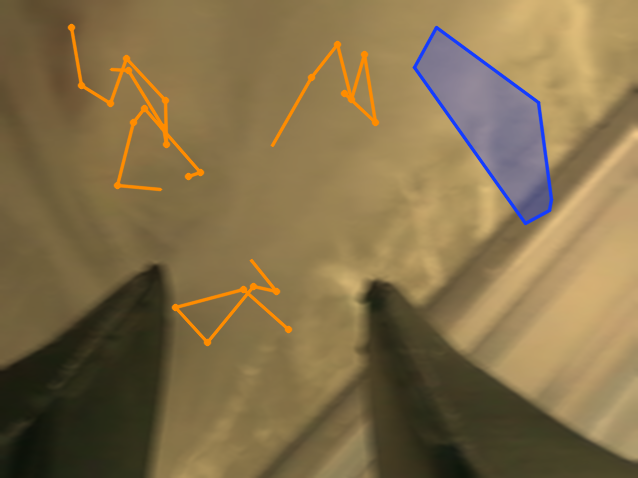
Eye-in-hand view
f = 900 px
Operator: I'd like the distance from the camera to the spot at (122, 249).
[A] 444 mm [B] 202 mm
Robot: [B] 202 mm
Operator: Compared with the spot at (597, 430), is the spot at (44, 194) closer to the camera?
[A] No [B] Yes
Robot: [B] Yes
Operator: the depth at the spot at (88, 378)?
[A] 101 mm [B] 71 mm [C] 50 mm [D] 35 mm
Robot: [A] 101 mm
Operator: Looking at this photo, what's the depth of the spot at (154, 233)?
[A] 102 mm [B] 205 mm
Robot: [B] 205 mm
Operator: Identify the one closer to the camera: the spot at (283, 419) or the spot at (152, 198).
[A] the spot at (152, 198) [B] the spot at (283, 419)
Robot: [A] the spot at (152, 198)
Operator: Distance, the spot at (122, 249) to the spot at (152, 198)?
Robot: 13 mm
